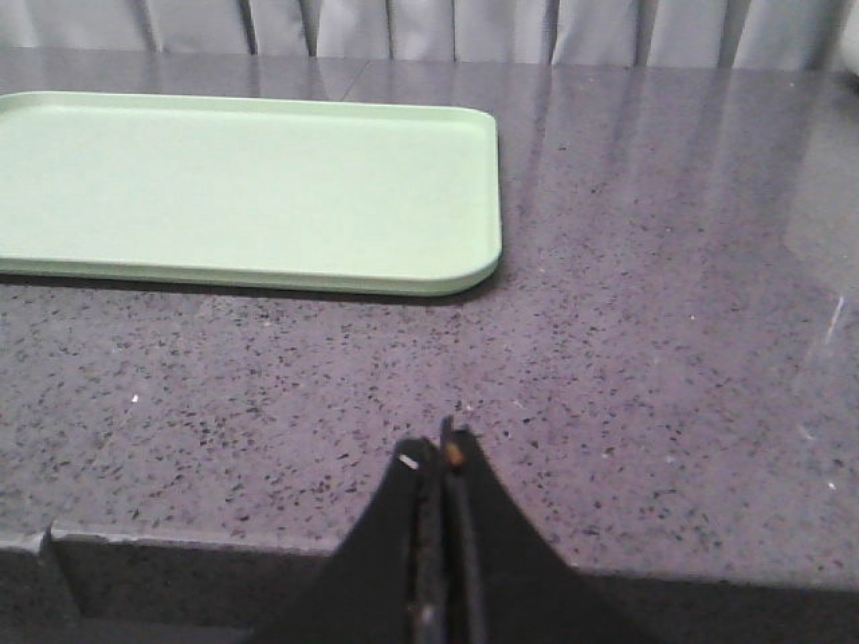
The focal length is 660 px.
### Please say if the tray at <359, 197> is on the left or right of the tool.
left

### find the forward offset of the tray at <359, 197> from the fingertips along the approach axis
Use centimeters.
27.2

